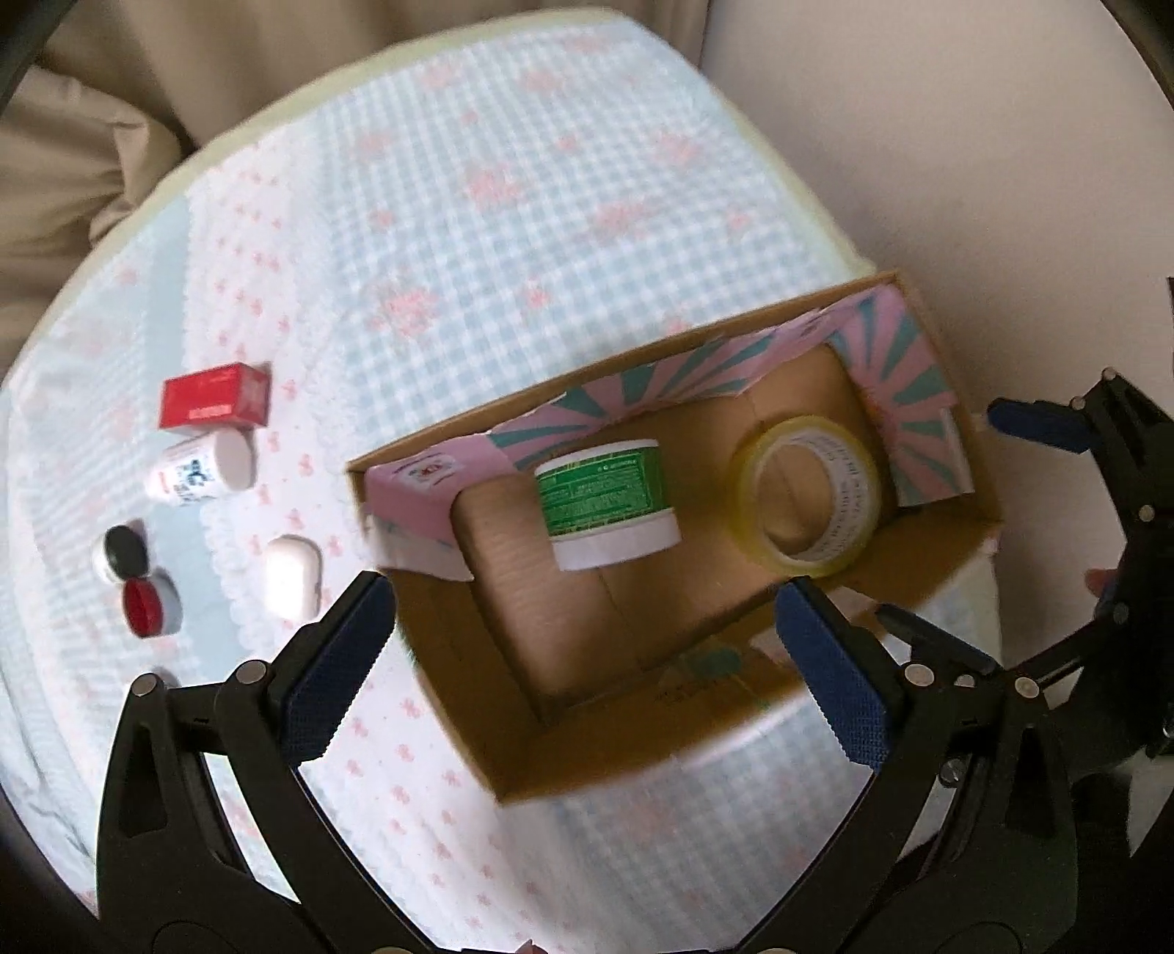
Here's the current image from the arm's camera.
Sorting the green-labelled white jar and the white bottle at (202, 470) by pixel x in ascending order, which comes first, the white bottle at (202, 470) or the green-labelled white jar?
The white bottle.

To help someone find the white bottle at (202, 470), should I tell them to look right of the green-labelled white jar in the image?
No.

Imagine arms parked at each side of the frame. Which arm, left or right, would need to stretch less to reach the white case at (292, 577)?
Left.

